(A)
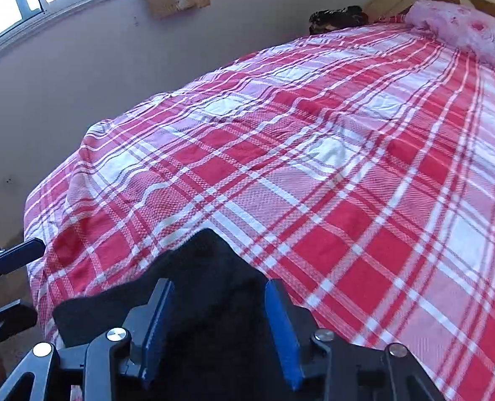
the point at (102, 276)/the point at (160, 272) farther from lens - the point at (102, 276)
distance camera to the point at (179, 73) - 1.152 meters
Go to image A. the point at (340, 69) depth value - 0.397 meters
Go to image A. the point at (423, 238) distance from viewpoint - 0.173 meters
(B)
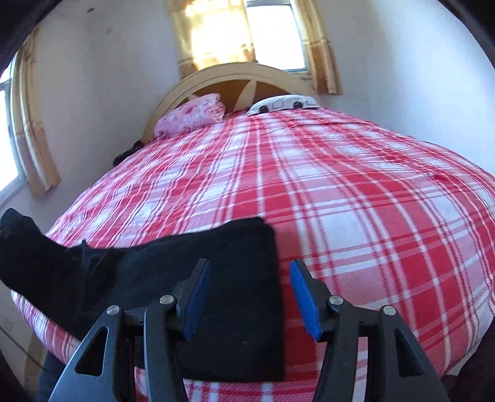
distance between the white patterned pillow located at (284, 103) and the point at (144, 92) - 1.449 meters
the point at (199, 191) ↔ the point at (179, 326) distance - 0.330 meters
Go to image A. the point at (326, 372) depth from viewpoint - 0.061 meters
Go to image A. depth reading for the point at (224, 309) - 0.134 meters
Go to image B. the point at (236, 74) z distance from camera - 1.413 meters
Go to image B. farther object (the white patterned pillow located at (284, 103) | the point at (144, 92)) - the point at (144, 92)
